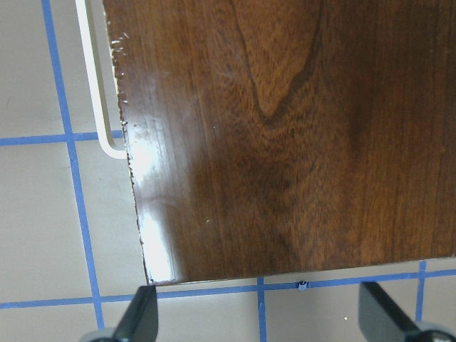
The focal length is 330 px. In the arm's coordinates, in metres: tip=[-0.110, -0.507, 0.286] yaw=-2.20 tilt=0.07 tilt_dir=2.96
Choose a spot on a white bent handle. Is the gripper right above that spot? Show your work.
White bent handle: at (107, 138)
Where the gripper would land: (244, 231)
Error right in the image ~ -0.116 m
Error up in the image ~ 0.065 m
Image right, in the arm's axes = (cos(yaw), sin(yaw)) = (cos(-2.20), sin(-2.20)) = (-0.589, -0.808)
Image up, in the arm's axes = (-sin(yaw), cos(yaw)) = (0.808, -0.589)
Move = error right * image right + error up * image up = -0.116 * (-0.589, -0.808) + 0.065 * (0.808, -0.589) = (0.121, 0.055) m
Goal = tip + move = (-0.110, -0.507) + (0.121, 0.055) = (0.011, -0.452) m
Distance to move = sqrt(0.121**2 + 0.055**2) = 0.133 m
Lined up (within 0.02 m)? 0.133 >= 0.02, so no
